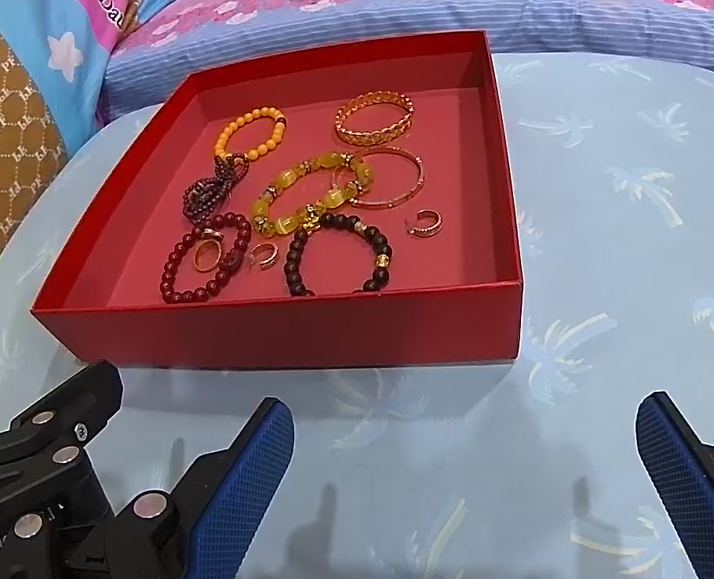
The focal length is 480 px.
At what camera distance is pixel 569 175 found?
0.253 m

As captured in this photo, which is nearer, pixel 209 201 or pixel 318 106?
pixel 209 201

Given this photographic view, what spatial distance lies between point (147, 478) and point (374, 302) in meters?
0.137

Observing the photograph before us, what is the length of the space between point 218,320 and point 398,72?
9.44 inches

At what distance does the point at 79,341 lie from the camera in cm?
22.4

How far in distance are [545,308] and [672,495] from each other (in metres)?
0.136

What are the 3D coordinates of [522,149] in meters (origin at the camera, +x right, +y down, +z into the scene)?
(0.099, -0.086, 0.276)

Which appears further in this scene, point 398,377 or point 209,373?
point 209,373

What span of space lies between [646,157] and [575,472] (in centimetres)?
20.0

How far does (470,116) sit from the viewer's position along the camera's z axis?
0.311m

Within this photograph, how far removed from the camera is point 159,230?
30.5 cm

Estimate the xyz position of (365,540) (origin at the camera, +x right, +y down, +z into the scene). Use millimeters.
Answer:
(-1, 92, 162)

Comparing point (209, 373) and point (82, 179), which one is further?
point (82, 179)

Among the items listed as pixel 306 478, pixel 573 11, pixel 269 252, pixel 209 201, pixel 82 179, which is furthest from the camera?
pixel 82 179

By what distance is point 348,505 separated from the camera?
0.172 metres

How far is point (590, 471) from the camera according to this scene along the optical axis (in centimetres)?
15.5

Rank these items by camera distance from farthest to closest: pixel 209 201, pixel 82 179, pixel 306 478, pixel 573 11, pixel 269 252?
pixel 82 179, pixel 573 11, pixel 209 201, pixel 269 252, pixel 306 478

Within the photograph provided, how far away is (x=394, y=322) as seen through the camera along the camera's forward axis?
17.5 cm

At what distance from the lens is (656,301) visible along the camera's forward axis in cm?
19.0

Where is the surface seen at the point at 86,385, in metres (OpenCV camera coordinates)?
(-0.088, 0.030, 0.136)

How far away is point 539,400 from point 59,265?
9.87 inches

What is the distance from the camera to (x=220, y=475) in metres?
0.084

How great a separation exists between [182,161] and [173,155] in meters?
0.012
